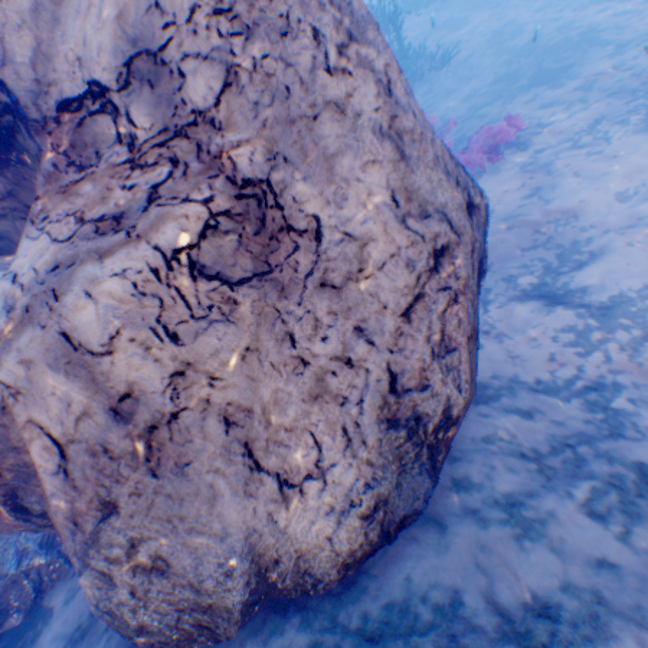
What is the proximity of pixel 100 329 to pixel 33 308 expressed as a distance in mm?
690

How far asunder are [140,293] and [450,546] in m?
3.04

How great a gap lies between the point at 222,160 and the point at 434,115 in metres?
12.3

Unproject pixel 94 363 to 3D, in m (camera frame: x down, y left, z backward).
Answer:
(0.26, 1.53, -2.93)

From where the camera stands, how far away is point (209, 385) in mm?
3196

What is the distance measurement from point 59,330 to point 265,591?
2483mm

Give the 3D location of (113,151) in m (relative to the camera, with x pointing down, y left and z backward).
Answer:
(-1.39, 1.71, -3.53)

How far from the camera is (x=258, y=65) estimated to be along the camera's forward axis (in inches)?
123

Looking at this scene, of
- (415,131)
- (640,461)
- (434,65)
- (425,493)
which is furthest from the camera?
(434,65)

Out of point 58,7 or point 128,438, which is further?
point 58,7

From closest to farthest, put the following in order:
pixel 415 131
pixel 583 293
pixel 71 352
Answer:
pixel 71 352, pixel 415 131, pixel 583 293

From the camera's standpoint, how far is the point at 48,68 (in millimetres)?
3502

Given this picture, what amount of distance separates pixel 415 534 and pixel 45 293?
340 cm

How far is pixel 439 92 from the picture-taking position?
15.5 meters

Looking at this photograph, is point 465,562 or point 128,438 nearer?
point 128,438

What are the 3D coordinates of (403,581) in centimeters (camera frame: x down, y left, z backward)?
(192, -58, -358)

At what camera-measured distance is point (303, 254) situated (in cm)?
328

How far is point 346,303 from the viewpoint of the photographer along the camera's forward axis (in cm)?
324

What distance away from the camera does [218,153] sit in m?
3.21

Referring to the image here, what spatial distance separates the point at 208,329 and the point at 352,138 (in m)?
1.68

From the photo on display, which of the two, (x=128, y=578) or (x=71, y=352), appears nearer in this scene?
(x=71, y=352)

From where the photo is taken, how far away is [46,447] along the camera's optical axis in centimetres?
316

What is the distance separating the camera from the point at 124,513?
3190 millimetres
